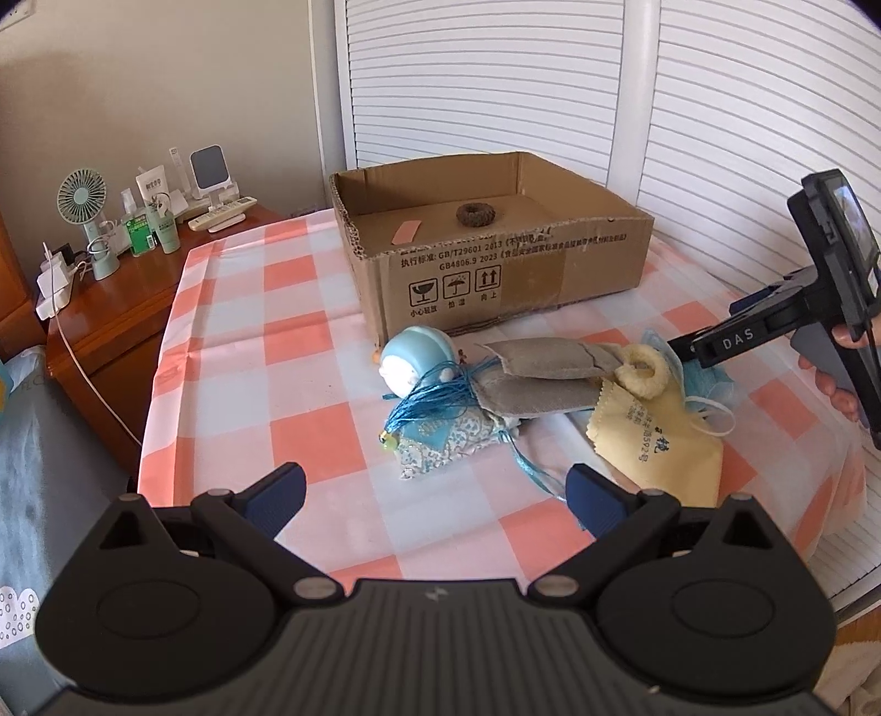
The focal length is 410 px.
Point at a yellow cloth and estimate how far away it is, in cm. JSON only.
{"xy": [653, 441], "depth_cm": 20.5}
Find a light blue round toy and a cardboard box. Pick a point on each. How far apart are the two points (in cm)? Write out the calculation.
Light blue round toy: pixel (417, 349), depth ≈ 24.2 cm
Cardboard box: pixel (561, 239), depth ≈ 28.6 cm
Offset across the image ≈ 13.5 cm
Depth offset = 28.6 - 24.2 = 4.4 cm
Total distance = √(offset across the image² + depth offset²) = √(13.5² + 4.4²) = 14.2 cm
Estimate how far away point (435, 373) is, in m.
0.240
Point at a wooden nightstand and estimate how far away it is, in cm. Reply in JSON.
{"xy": [114, 319], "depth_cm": 45.8}
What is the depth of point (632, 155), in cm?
46.3
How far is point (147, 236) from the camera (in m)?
0.589
